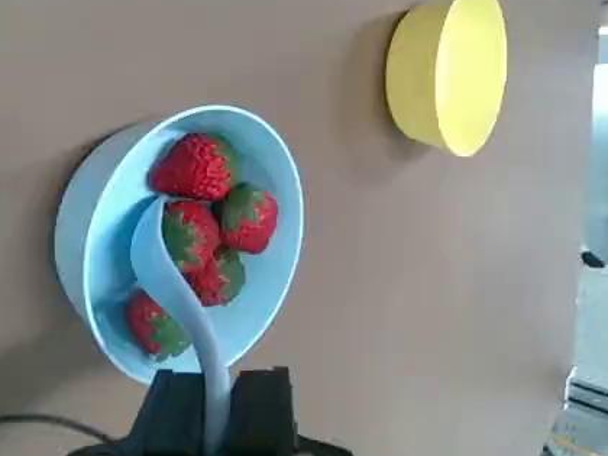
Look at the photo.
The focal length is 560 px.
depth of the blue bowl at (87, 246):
187 mm
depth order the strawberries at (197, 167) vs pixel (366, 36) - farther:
pixel (366, 36)
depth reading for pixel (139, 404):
277 mm
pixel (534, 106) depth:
658 mm
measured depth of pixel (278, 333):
357 mm
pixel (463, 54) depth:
452 mm
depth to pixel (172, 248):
233 mm
